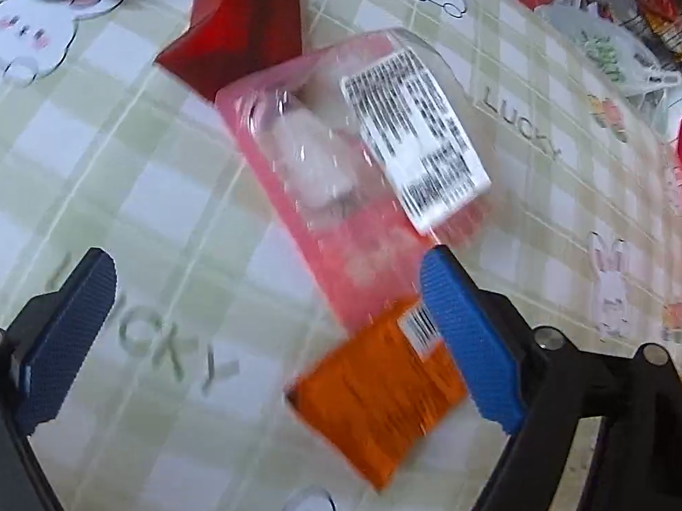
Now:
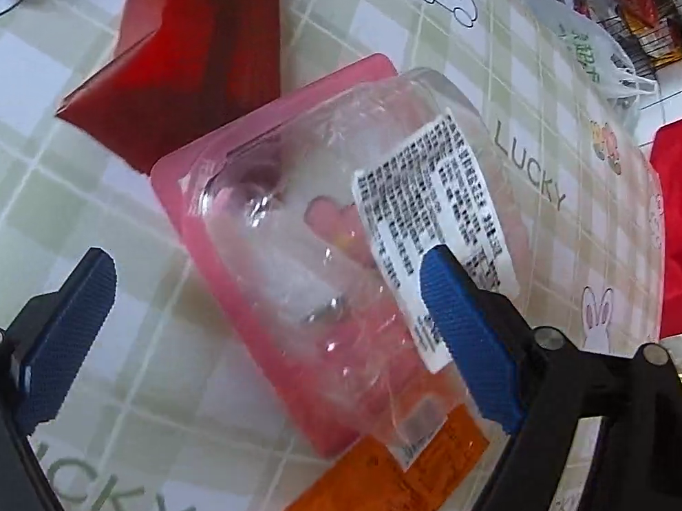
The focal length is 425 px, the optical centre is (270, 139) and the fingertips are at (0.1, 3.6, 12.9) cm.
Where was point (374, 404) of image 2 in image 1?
[388, 284]
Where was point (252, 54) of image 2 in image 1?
[282, 30]
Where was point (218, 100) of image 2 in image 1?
[258, 54]
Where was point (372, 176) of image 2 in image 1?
[354, 81]
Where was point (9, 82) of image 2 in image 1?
[116, 52]
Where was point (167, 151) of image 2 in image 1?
[226, 84]
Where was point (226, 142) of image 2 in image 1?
[266, 79]
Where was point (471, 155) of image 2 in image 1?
[430, 77]
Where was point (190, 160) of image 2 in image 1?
[241, 90]
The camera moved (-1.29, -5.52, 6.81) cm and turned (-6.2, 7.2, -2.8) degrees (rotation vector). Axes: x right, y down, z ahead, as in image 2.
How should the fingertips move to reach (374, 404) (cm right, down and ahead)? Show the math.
Same point in image 1: (388, 284)
Lens distortion: too large to triangulate
Estimated depth ≈ 14.5 cm
Right of the camera ≈ 4.2 cm
Down from the camera ≈ 10.8 cm
Offset = (right, down, depth) - fingertips = (4.2, 10.8, 14.5) - (0.1, 3.6, 12.9) = (4.1, 7.2, 1.6) cm
Between the fingers? no
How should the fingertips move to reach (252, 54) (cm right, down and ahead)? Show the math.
Same point in image 1: (282, 30)
Lens distortion: small
Corrected for the turn = (282, 30) rotated by (6.2, -7.2, 2.8) degrees = (235, -22)
Disparity in y = -22 - 54 = -76 px
Pixels from centre = -22 - 139 = -161 px
Depth = (focal length × move down - pixels from centre × move ahead) / disparity = (425 × (-5.52) - (-161) × 6.81) / (-76) = (-2346 - (-1096.41)) / (-76) = -1249.59 / (-76) = 16.4 cm
Right of the camera = (x - centre x) × depth / focal length = (252 - 270) × 16.4 / 425 = -0.7 cm
Down from the camera = (y - centre y) × depth / focal length = (54 - 139) × 16.4 / 425 = -3.3 cm
Offset = (right, down, depth) - fingertips = (-0.7, -3.3, 16.4) - (0.1, 3.6, 12.9) = (-0.8, -6.9, 3.5) cm
Between the fingers? no
